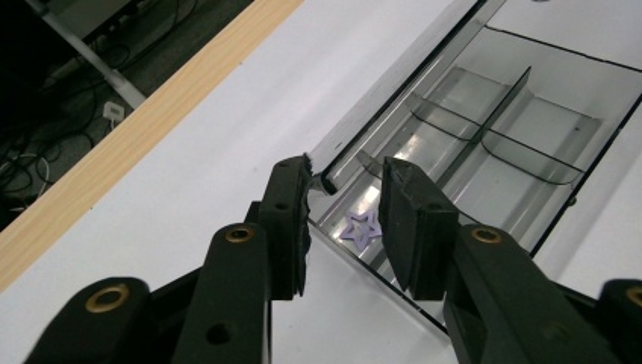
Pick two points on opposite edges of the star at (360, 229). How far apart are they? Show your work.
True size ≈ 2.5 cm
Edge pixels: (360, 214), (360, 251)
Size in pixels = 251 - 214 = 37 px
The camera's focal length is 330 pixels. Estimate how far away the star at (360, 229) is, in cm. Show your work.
Distance from the camera = focal length * true size / size in pixels = 330 * 2.5 / 37 = 22.3 cm
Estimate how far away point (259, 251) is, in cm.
6.9
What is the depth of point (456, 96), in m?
0.258
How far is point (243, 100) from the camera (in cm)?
31.7
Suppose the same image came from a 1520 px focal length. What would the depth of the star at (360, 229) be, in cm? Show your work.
Distance from the camera = focal length * true size / size in pixels = 1520 * 2.5 / 37 = 102.7 cm
